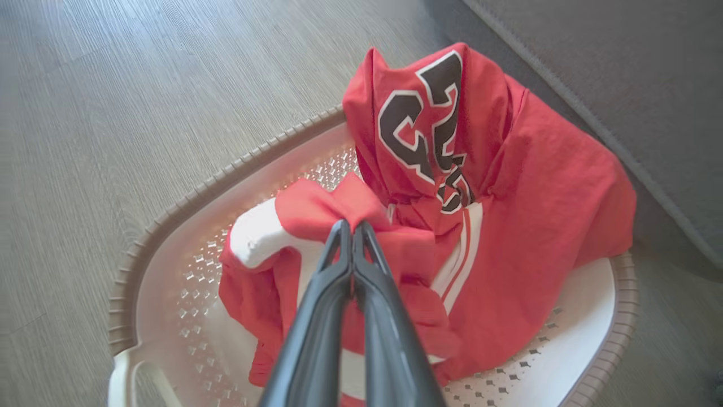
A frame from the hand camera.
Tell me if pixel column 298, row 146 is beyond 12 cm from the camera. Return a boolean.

true

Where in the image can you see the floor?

column 113, row 85

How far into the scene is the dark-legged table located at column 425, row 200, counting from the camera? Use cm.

not in this picture

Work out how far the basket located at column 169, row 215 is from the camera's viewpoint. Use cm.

15.8 cm

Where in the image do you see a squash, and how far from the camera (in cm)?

not in view

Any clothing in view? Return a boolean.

true

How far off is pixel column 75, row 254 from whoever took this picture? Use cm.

29.3 cm

